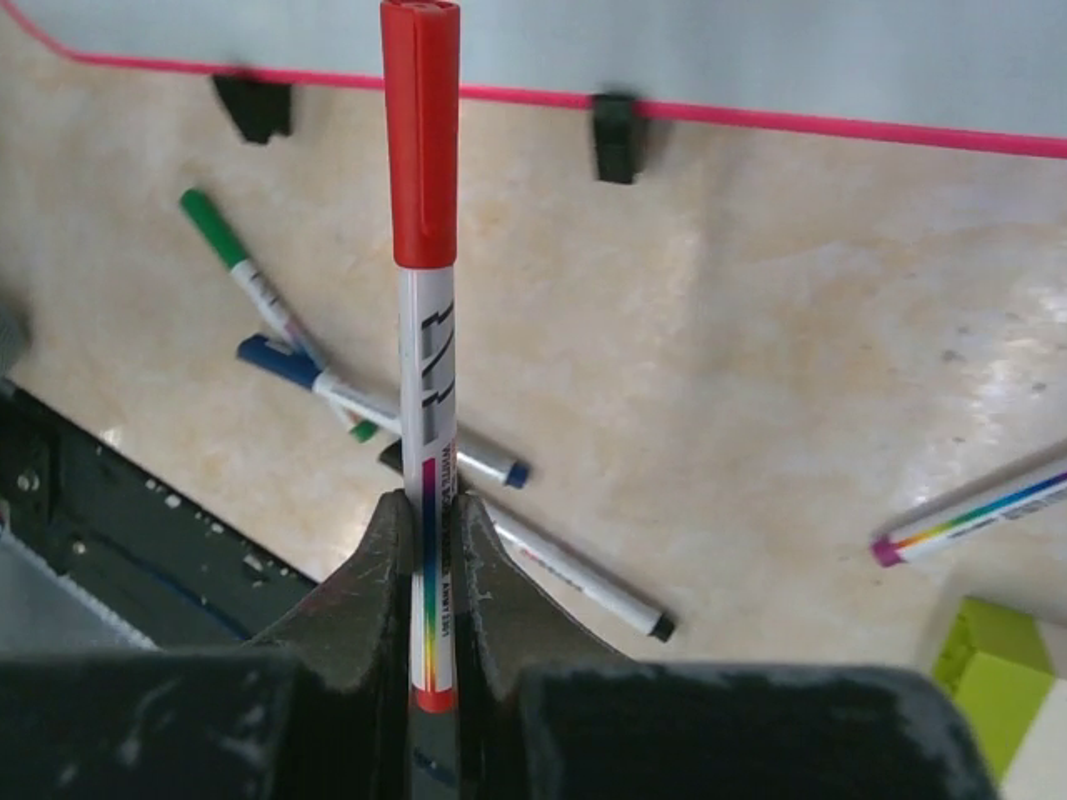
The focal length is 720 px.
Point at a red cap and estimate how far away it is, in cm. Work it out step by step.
Location: (420, 190)
Opposite edges: (389, 134), (455, 134)
Apparent span = 455 - 389 = 66 px
Physical span: about 1.0 cm
Distance = focal length * physical span / apparent span = 720 * 1.0 / 66 = 10.9 cm
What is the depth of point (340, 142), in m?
0.295
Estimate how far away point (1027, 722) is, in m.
0.206
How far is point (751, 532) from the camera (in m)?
0.261
